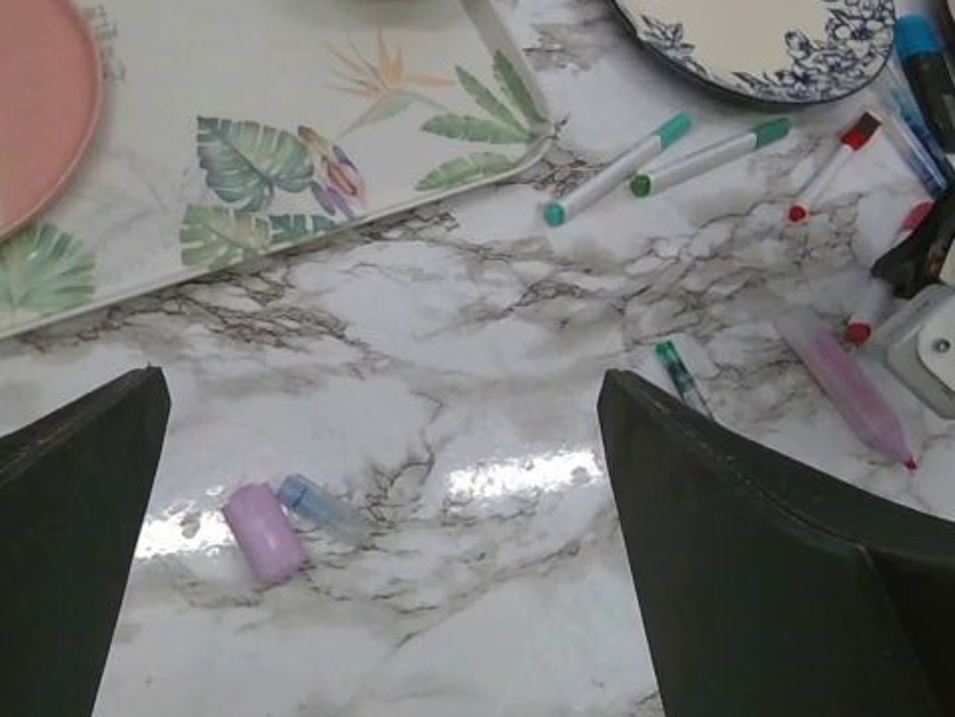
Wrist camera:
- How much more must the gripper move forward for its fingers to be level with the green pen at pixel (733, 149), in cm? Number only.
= 29.5
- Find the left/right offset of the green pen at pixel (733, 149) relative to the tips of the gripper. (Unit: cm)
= right 20.3
